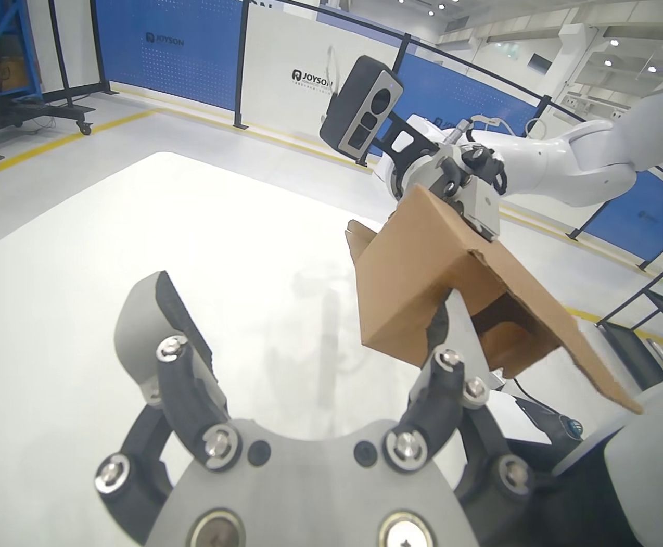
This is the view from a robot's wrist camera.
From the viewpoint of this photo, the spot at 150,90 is 2.44 meters away.
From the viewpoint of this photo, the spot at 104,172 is 1.40 meters away.
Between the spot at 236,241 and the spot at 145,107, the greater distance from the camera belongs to the spot at 145,107.
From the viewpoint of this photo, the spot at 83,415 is 0.17 meters away.
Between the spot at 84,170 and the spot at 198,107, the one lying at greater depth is the spot at 198,107.
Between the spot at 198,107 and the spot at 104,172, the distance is 1.63 meters.
